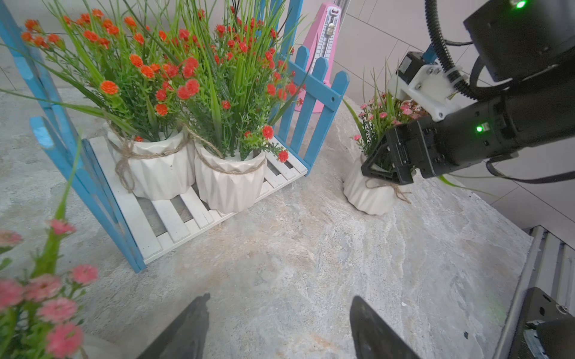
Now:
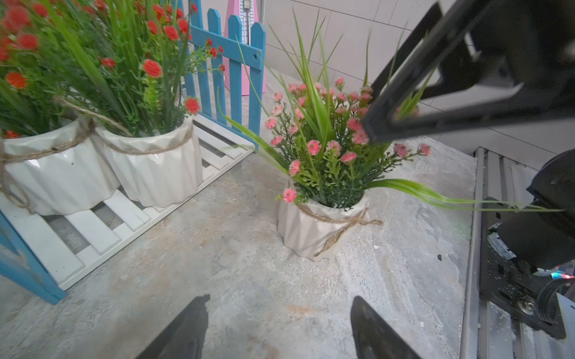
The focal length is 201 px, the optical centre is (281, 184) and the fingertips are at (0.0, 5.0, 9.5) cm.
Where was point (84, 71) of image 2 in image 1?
[210, 113]
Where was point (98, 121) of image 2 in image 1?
[200, 141]
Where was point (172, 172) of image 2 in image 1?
[242, 190]
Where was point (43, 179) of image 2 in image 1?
[148, 173]
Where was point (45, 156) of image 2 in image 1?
[155, 158]
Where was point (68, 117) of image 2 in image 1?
[177, 129]
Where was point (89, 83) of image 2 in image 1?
[209, 119]
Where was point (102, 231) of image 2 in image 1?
[177, 222]
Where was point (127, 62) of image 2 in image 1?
[239, 107]
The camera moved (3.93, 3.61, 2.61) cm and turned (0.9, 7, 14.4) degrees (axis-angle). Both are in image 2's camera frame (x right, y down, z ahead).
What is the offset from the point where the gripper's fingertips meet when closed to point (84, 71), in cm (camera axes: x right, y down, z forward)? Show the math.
Match in image 1: (210, 113)
Lens distortion: small
With the camera's turn undone = (210, 113) rotated by (-0.9, -7, -14.4) degrees = (165, 137)
Shift in x = 165 − 84 = 81 px
Pixels from centre = 165 − 281 = -116 px
Depth = (focal length × move right − pixels from centre × move ahead) ÷ shift = (201 × 3.93 − (-116) × 2.61) ÷ 81 = (789.93 − (-302.76)) ÷ 81 = 1092.69 ÷ 81 = 13.5 cm
Right of the camera ≈ -13.3 cm
Down from the camera ≈ -7.2 cm
From the fingertips = (right, down, depth) − fingertips = (-13.3, -7.2, 13.5) − (0.0, 5.0, 9.5) = (-13.3, -12.2, 4.0) cm
Between the fingers? no
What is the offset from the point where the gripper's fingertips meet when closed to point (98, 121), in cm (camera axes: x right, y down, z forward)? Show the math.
Match in image 1: (200, 141)
Lens distortion: small
With the camera's turn undone = (200, 141) rotated by (-0.9, -7, -14.4) degrees = (162, 168)
Shift in x = 162 − 98 = 64 px
Pixels from centre = 162 − 281 = -119 px
Depth = (focal length × move right − pixels from centre × move ahead) ÷ shift = (201 × 3.93 − (-119) × 2.61) ÷ 64 = (789.93 − (-310.59)) ÷ 64 = 1100.52 ÷ 64 = 17.2 cm
Right of the camera ≈ -15.7 cm
Down from the camera ≈ -5.1 cm
From the fingertips = (right, down, depth) − fingertips = (-15.7, -5.1, 17.2) − (0.0, 5.0, 9.5) = (-15.7, -10.1, 7.7) cm
Between the fingers? no
